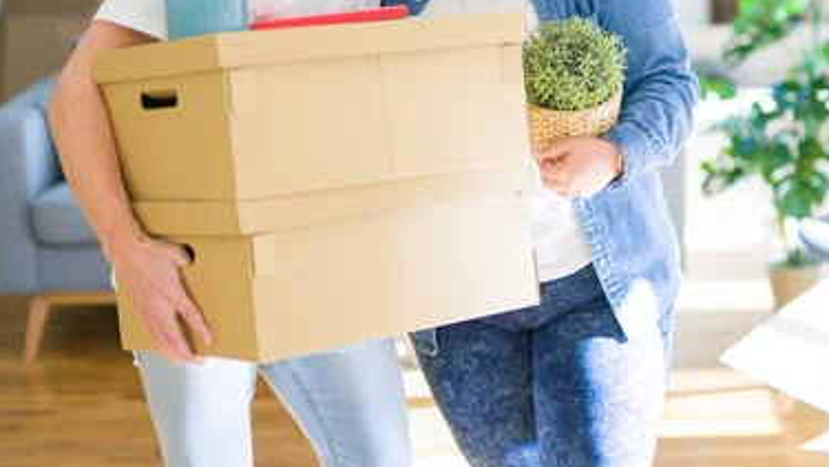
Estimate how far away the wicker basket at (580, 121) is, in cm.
185.4
